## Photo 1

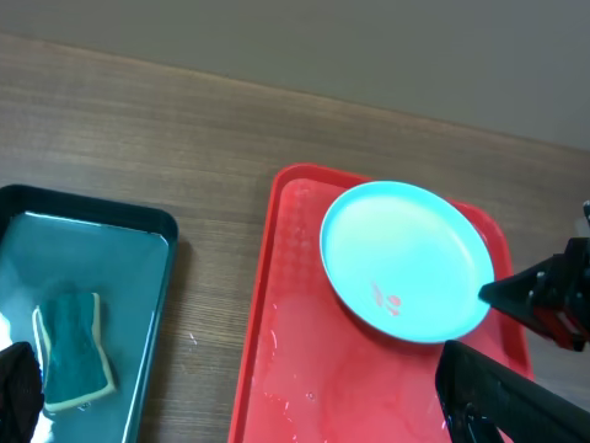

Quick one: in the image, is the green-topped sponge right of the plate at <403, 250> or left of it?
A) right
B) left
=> B)
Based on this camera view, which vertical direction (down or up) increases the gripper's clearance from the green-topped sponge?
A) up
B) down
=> A)
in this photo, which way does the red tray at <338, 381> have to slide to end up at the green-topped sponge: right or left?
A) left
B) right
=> A)
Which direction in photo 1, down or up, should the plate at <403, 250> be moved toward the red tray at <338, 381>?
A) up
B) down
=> B)
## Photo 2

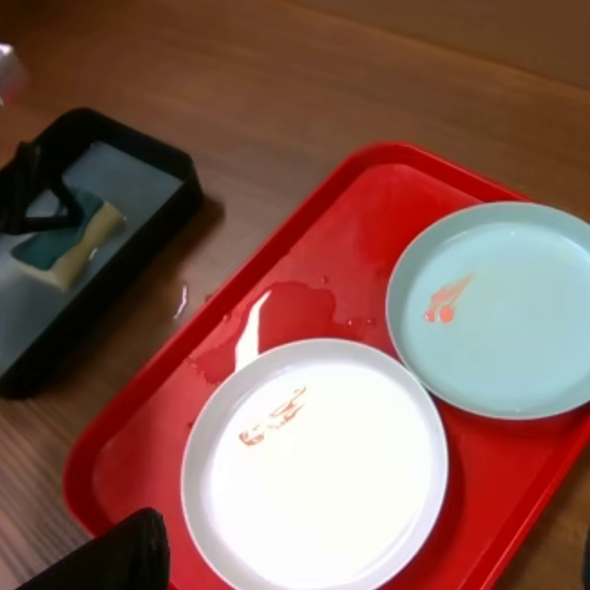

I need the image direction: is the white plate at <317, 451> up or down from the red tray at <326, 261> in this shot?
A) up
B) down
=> B)
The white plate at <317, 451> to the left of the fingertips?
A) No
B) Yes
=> B)
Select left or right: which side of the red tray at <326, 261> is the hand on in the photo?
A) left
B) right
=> B)
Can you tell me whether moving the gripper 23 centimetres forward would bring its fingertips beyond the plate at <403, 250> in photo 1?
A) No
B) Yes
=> A)
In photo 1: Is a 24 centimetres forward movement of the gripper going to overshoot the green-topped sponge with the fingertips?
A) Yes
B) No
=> A)
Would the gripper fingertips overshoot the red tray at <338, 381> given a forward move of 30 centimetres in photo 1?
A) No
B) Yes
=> B)
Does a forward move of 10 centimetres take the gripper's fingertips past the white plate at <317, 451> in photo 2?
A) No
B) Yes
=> A)
